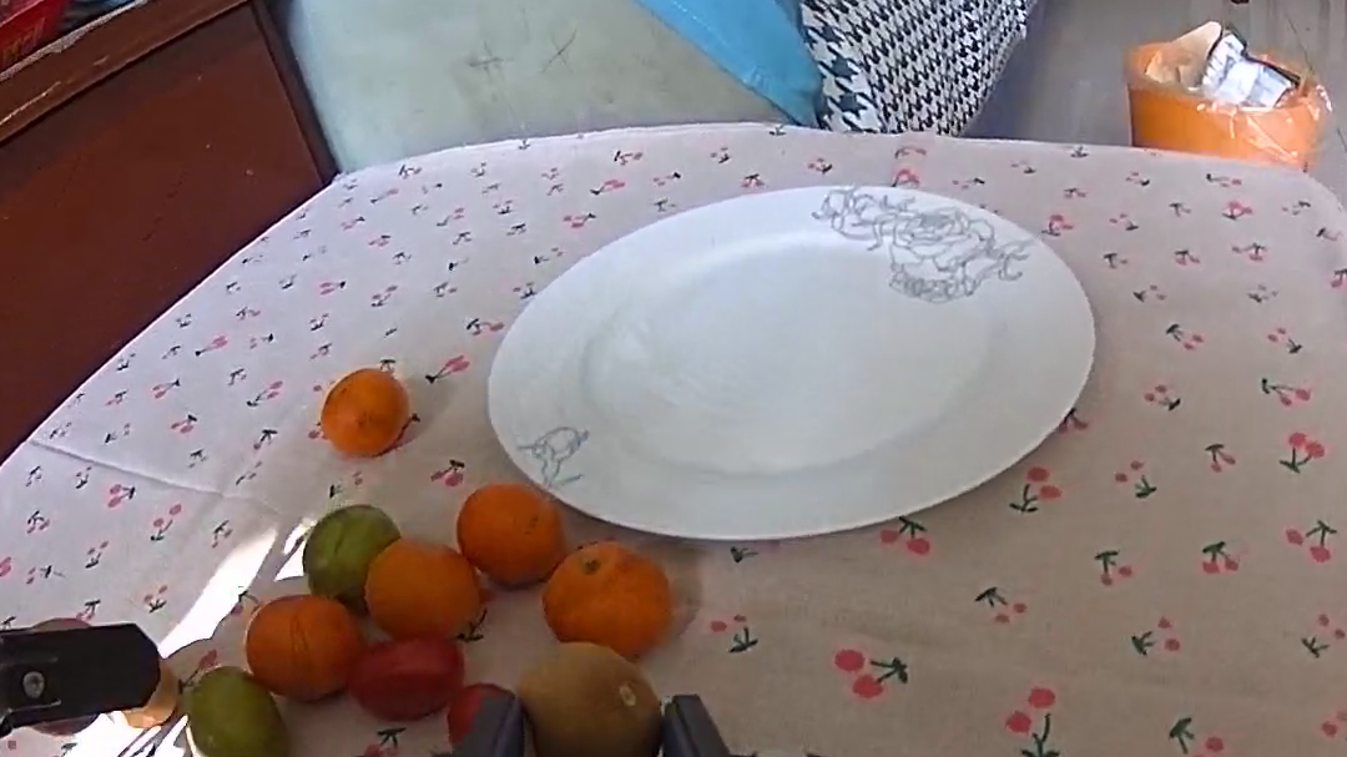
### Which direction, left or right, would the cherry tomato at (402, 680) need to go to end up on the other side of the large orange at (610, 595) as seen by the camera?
Right.

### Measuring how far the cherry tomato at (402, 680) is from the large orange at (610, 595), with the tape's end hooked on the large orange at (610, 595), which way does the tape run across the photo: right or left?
Left.

